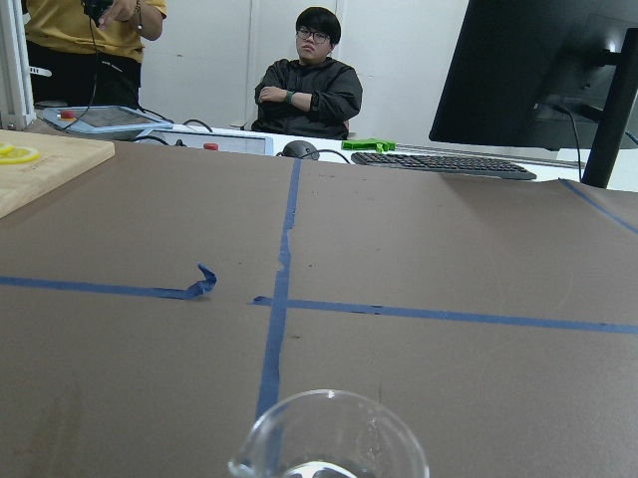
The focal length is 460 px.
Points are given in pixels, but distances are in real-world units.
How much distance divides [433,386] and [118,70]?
1626mm

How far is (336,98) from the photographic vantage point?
1957 mm

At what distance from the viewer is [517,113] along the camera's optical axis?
0.754 metres

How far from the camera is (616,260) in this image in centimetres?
44.7

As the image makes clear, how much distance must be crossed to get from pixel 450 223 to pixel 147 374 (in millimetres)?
356

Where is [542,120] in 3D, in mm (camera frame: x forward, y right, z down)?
(781, 377, -198)

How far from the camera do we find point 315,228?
43.8cm

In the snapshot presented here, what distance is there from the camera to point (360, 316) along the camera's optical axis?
0.307 metres

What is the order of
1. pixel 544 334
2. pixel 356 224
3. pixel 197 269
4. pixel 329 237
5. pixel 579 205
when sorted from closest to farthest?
pixel 544 334 < pixel 197 269 < pixel 329 237 < pixel 356 224 < pixel 579 205

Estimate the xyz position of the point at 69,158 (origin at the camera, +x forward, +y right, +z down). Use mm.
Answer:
(496, -270, -85)

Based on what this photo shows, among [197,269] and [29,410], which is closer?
[29,410]

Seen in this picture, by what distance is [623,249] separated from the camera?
0.478m

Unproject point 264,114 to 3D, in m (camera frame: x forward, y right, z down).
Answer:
(2.032, -0.245, -0.545)

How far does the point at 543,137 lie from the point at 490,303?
1.885ft

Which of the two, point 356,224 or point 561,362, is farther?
point 356,224

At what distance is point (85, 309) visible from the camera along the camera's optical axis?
0.920 ft

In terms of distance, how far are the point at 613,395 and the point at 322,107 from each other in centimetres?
180.1

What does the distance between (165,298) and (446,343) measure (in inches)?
7.15

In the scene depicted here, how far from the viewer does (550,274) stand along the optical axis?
40.1cm

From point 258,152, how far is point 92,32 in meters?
0.957

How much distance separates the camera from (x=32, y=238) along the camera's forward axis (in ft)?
1.168

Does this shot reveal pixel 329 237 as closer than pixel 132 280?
No

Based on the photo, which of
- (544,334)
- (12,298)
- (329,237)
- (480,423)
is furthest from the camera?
(329,237)
